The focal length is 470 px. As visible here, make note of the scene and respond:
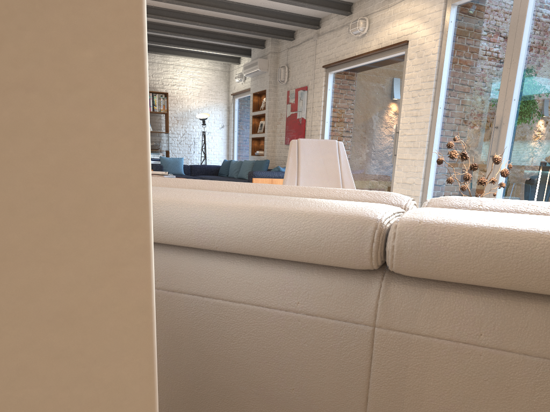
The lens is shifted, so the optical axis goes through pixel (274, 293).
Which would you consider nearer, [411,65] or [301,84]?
[411,65]

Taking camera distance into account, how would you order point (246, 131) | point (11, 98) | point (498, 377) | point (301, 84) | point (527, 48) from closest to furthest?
point (11, 98), point (498, 377), point (527, 48), point (301, 84), point (246, 131)

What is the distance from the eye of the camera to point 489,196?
4.95m

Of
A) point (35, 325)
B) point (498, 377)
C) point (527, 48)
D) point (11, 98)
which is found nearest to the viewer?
point (11, 98)

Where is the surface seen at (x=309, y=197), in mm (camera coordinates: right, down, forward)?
(75, -209, 1016)

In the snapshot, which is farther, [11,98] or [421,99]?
[421,99]

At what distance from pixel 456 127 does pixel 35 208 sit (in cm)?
575

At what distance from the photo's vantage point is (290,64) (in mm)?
8560

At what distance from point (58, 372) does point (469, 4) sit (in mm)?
6076

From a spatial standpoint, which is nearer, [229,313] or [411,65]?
[229,313]

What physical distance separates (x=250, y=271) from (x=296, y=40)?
28.5ft

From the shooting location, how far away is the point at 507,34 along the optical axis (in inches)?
184

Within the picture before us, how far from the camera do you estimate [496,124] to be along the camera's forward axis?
189 inches

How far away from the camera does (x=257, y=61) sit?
8.98 m

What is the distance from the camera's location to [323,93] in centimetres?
766

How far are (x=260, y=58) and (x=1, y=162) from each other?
10.00 metres

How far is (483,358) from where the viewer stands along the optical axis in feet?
2.30

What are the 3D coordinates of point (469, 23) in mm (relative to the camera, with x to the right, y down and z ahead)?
(2107, -2932, 5082)

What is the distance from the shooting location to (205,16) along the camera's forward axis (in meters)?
7.61

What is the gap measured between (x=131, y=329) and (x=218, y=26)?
857 cm

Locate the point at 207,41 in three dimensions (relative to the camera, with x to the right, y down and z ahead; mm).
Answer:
(-1347, -5005, 9284)

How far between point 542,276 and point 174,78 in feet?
38.2

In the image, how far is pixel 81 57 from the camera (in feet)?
1.22
